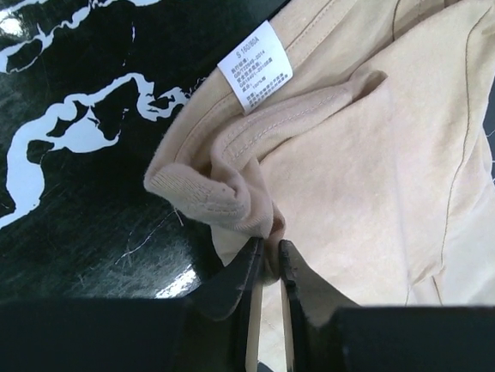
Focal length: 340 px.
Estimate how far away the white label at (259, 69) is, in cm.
14.7
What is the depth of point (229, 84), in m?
0.145
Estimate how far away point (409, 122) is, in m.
0.209
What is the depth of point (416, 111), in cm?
20.7
